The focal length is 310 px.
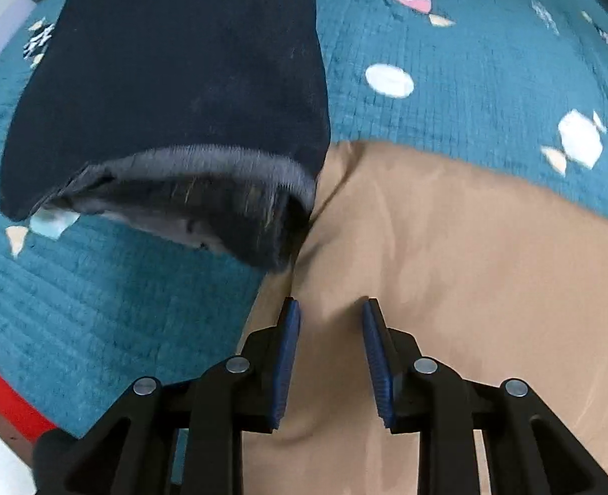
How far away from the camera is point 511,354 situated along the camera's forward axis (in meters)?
0.119

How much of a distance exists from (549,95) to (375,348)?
0.333 meters

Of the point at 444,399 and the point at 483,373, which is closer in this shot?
the point at 444,399

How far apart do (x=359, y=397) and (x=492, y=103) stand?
0.259 m

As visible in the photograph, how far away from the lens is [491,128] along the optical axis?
20.9cm

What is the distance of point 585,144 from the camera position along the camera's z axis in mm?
210

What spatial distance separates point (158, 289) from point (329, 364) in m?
0.120

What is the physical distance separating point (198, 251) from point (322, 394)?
0.115 meters

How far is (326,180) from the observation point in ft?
0.462

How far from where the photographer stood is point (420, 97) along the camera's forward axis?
0.699ft

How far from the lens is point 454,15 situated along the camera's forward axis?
236 millimetres

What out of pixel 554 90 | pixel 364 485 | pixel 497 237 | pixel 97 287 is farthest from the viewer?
pixel 554 90

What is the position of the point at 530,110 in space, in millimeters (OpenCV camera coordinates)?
(216, -131, 215)

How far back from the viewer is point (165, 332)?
17.5cm

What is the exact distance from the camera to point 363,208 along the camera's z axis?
133 mm

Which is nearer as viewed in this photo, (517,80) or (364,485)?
(364,485)

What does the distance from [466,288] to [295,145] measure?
9.9 centimetres

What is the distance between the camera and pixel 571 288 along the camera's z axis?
0.125 metres

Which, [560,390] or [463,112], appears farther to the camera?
[463,112]

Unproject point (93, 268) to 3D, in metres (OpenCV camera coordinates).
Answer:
(-0.150, 0.017, 0.181)

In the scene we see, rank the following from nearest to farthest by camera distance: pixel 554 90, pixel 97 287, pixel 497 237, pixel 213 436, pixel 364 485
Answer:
pixel 213 436 → pixel 364 485 → pixel 497 237 → pixel 97 287 → pixel 554 90

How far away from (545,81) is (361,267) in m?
0.322

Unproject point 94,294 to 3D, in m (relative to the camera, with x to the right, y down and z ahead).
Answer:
(-0.147, 0.034, 0.178)
